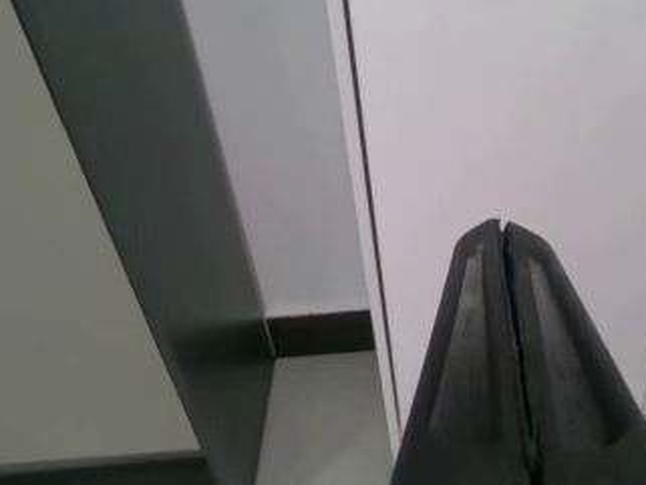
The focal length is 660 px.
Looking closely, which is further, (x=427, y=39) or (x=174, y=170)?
(x=174, y=170)

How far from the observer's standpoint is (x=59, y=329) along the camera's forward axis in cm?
51.3

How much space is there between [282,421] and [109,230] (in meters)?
0.375

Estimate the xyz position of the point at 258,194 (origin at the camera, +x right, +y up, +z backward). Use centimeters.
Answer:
(-6.4, 5.0, -71.9)

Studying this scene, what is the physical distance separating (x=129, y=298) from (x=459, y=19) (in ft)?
0.966

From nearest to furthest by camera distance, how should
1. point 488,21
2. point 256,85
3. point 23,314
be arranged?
1. point 488,21
2. point 23,314
3. point 256,85

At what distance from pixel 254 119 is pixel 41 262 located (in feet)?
0.868

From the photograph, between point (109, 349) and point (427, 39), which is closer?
point (427, 39)

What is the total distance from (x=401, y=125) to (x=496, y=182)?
0.239 ft

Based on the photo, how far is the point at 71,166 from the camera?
43.6cm

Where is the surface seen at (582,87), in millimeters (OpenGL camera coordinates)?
(154, 93, -375)

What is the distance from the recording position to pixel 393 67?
383 mm

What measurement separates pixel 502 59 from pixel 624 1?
0.244ft

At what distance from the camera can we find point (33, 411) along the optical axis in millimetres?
564

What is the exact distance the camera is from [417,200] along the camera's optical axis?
0.431 metres

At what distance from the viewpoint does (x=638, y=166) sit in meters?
0.400

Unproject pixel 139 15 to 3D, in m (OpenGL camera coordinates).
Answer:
(-0.131, 0.167, -0.527)

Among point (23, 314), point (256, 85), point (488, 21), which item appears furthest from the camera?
point (256, 85)

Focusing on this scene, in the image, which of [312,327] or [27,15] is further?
[312,327]

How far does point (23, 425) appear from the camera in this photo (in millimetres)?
574

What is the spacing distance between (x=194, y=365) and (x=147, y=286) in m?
0.102

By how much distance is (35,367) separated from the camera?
535mm

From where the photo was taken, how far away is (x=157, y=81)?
0.550m
